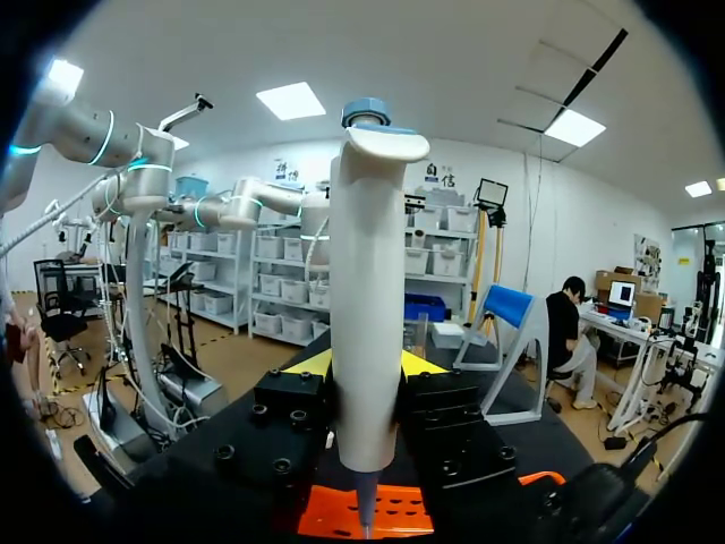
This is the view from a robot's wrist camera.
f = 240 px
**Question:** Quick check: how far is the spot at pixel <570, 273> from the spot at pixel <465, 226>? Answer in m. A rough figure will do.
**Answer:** Roughly 1.8 m

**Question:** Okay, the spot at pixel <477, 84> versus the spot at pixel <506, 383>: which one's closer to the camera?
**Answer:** The spot at pixel <506, 383>

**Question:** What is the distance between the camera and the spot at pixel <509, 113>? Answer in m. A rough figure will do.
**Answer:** Roughly 1.7 m

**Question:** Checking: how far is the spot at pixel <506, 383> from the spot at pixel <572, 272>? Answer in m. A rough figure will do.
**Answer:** Roughly 2.9 m

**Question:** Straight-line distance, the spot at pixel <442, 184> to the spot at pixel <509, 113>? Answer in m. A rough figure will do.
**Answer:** Roughly 1.2 m

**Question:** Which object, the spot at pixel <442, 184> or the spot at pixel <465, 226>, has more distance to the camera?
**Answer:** The spot at pixel <442, 184>

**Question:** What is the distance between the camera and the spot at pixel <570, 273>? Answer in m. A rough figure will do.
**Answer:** Roughly 2.3 m

